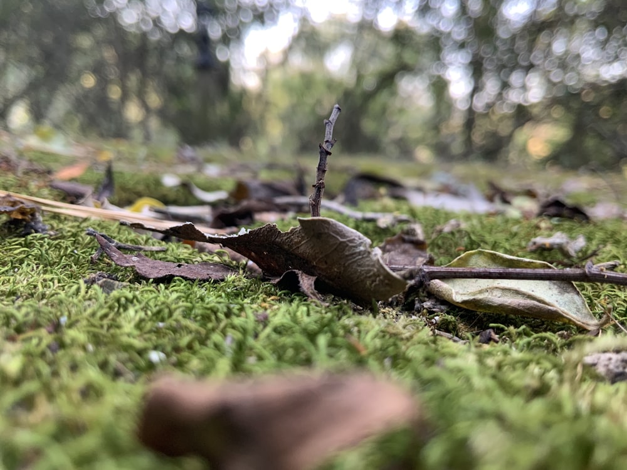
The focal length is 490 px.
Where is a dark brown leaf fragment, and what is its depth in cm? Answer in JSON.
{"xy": [164, 266], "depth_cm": 9.4}
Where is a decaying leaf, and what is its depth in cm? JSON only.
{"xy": [309, 254], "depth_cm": 8.6}
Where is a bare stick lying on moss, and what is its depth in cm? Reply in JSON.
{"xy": [323, 162], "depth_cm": 8.9}
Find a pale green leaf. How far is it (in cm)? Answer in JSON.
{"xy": [515, 291], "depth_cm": 8.6}
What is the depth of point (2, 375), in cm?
5.7
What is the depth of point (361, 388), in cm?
4.8
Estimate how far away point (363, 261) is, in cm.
8.0
